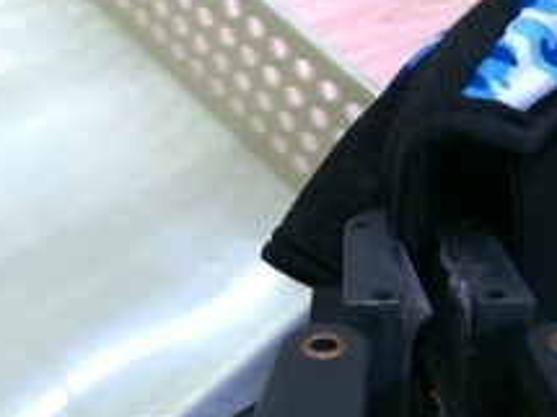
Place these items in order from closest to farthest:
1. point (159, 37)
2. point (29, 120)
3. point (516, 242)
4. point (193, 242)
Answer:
point (516, 242) → point (193, 242) → point (29, 120) → point (159, 37)

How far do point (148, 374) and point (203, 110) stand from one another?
0.469 feet

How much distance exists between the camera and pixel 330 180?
104 millimetres

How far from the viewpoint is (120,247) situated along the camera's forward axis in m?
0.254

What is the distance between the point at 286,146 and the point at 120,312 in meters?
0.105

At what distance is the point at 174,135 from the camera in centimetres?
29.6

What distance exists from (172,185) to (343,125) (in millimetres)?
90

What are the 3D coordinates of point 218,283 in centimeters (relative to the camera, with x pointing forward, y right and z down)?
(25.3, -2.5, 3.3)

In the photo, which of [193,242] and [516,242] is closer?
[516,242]

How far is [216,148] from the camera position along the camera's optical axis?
0.970 ft

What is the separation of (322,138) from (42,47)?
0.160 meters

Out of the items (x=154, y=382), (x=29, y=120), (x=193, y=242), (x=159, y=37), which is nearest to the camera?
(x=154, y=382)

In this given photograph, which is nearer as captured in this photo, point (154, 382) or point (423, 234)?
point (423, 234)

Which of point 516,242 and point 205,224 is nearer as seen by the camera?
point 516,242

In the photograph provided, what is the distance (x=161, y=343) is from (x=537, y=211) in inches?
7.04

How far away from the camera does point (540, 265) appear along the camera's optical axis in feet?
0.284

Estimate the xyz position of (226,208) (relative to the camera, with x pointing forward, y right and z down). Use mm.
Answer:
(276, -24, 0)

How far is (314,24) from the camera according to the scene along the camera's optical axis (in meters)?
0.376

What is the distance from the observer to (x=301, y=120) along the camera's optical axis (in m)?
0.257

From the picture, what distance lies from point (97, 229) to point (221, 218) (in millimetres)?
53

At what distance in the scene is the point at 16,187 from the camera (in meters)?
0.262

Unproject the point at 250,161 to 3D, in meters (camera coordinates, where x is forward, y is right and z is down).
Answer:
(0.295, -0.013, -0.024)

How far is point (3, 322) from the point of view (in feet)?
0.746
